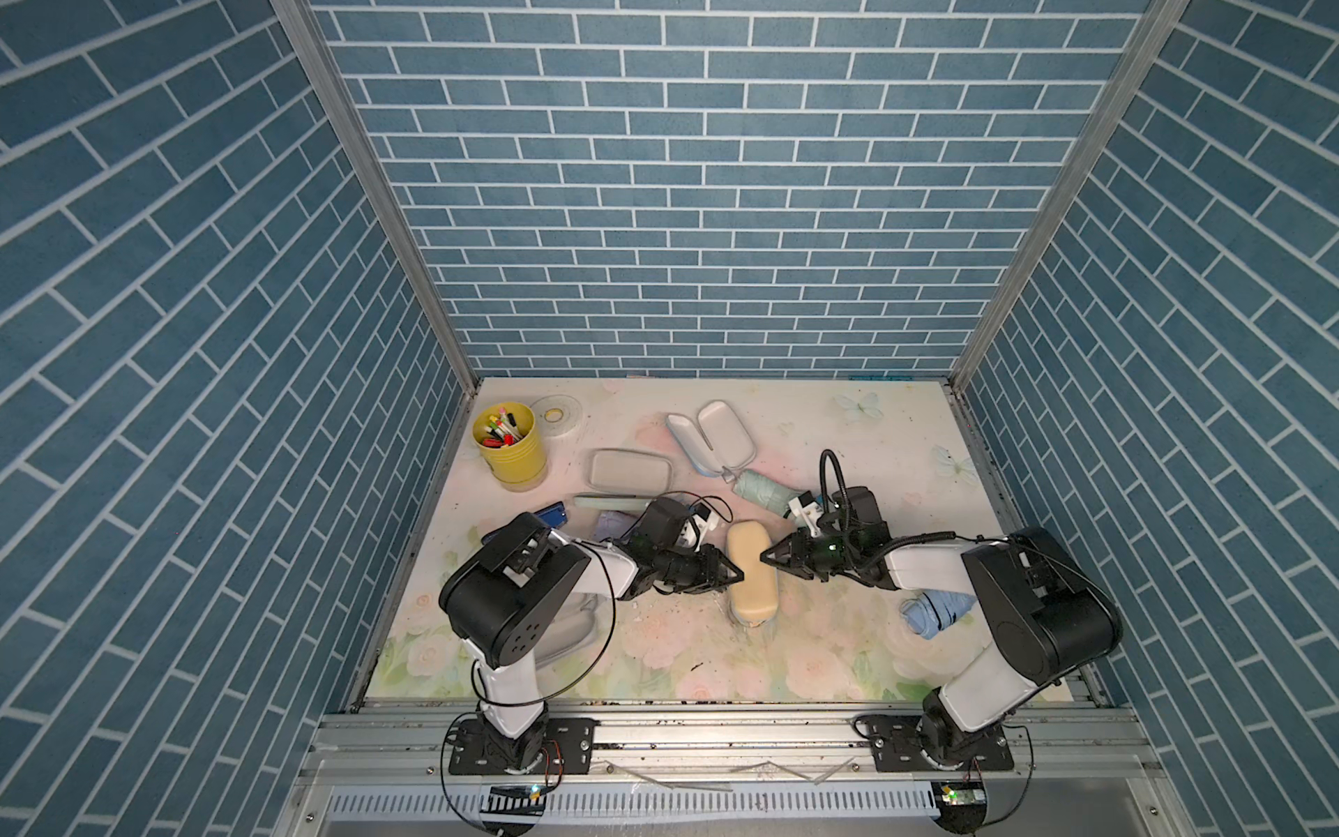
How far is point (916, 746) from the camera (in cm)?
74.9
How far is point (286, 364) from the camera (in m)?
0.707
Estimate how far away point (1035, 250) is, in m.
0.989
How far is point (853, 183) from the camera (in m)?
0.908
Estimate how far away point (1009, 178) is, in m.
0.909
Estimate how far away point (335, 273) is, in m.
0.810
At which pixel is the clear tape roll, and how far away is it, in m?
(556, 416), 1.165 m
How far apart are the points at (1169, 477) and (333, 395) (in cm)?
124.2
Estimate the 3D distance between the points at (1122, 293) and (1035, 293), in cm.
21.6
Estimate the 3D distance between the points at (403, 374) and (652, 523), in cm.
60.5
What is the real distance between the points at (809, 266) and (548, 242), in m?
0.517
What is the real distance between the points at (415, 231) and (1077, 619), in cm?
115.4
